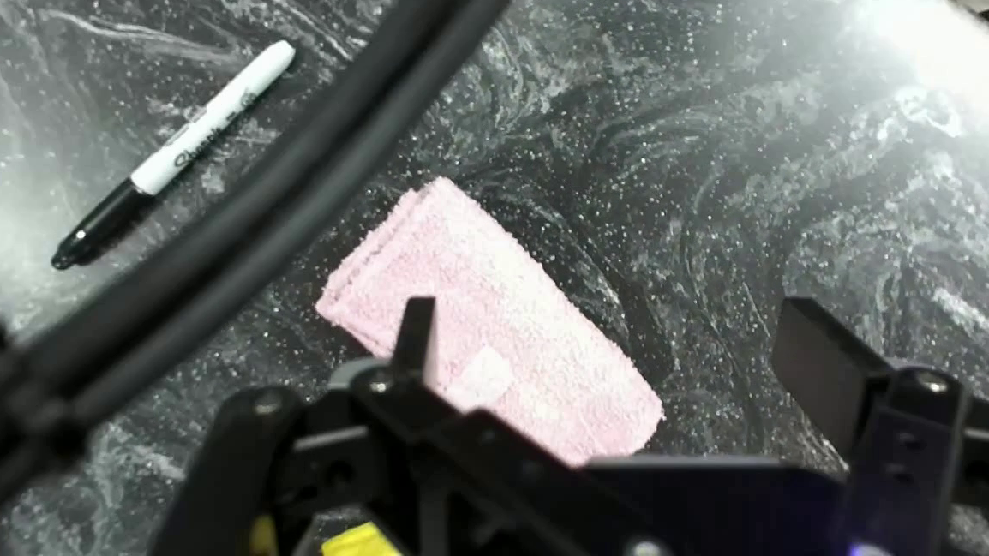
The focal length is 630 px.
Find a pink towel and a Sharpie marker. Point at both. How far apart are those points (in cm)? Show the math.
Pink towel: at (533, 366), depth ≈ 27.0 cm
Sharpie marker: at (128, 199), depth ≈ 27.3 cm
Offset in the image plane ≈ 19.0 cm
Depth offset = 27.3 - 27.0 = 0.3 cm
Straight-line distance = √(offset in the image plane² + depth offset²) = √(19.0² + 0.3²) = 19.0 cm
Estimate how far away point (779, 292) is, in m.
0.297
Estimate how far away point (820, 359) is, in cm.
13.9
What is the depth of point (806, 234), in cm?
29.5
